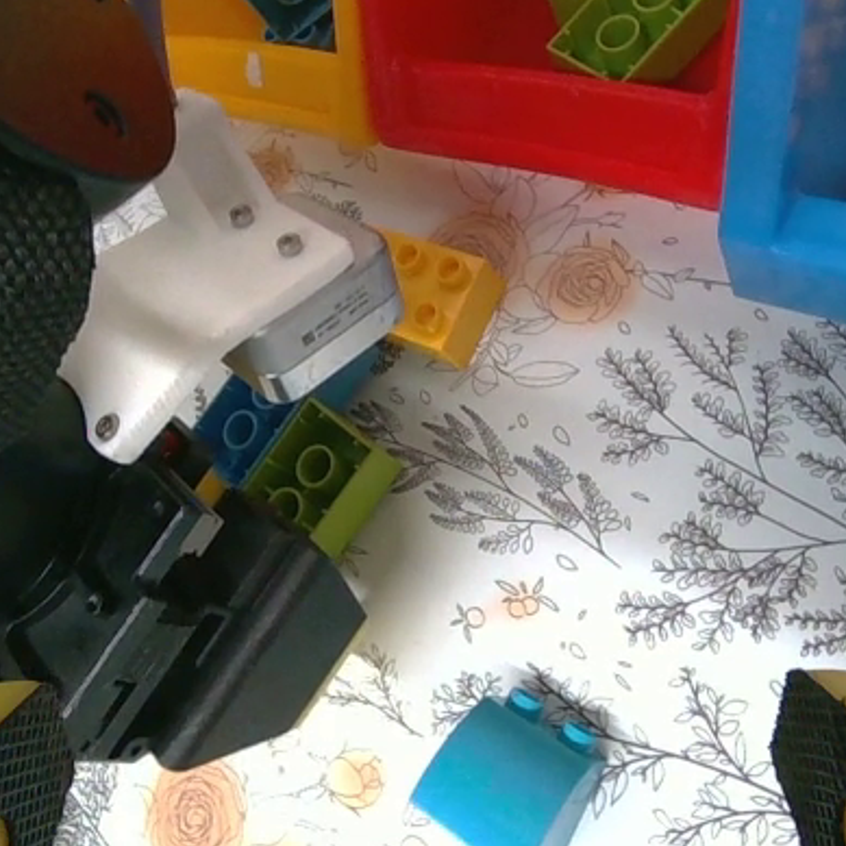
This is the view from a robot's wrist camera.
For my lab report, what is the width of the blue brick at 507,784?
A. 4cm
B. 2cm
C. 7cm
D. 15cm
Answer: A
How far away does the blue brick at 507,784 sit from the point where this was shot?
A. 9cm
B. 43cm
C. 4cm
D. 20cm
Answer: D
